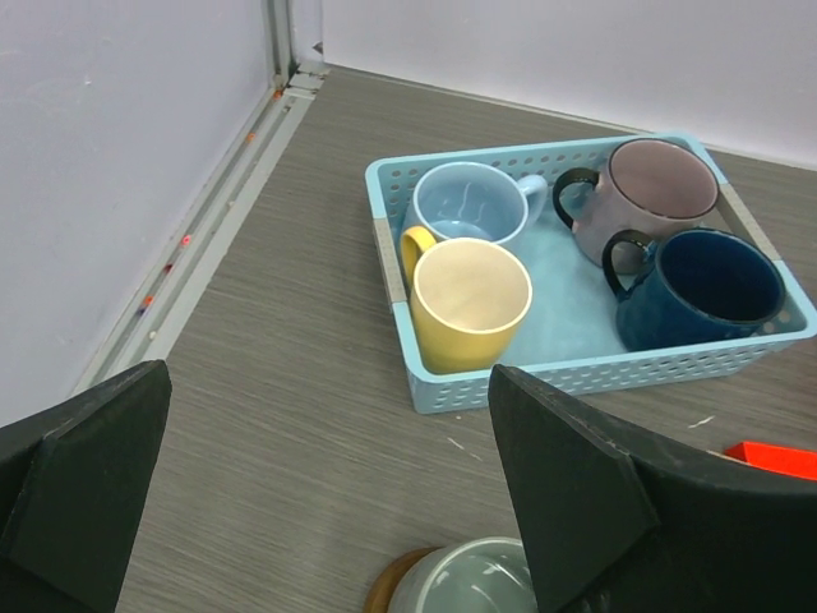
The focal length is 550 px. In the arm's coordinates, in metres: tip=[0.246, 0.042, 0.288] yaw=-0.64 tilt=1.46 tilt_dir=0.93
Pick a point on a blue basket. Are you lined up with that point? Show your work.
Blue basket: at (553, 348)
Where the gripper would land if it went straight down: (334, 556)
Gap right in the picture ≈ 0.184 m
Gap up in the picture ≈ 0.160 m
Picture right, in the arm's axes = (cos(yaw), sin(yaw)) = (cos(-0.64), sin(-0.64)) = (0.802, -0.597)
Picture up, in the arm's axes = (-sin(yaw), cos(yaw)) = (0.597, 0.802)
Move = gap right * picture right + gap up * picture up = 0.184 * (0.802, -0.597) + 0.160 * (0.597, 0.802) = (0.243, 0.018) m
New position = tip + move = (0.246, 0.042) + (0.243, 0.018) = (0.489, 0.060) m
Length of the move = sqrt(0.243^2 + 0.018^2) = 0.244 m
Lined up (within 0.02 m)? 0.244 >= 0.02, so no
